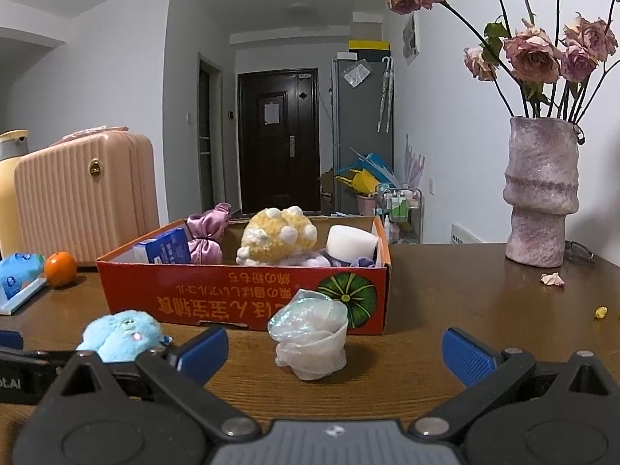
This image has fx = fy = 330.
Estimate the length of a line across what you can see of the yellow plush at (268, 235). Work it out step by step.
Real size ≈ 8.6 cm
Edges: (241, 238), (317, 232)
Size in the image = √((317 − 241)² + (238 − 232)²) = 76 px
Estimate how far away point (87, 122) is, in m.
2.246
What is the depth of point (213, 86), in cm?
358.9
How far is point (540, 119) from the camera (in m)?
0.397
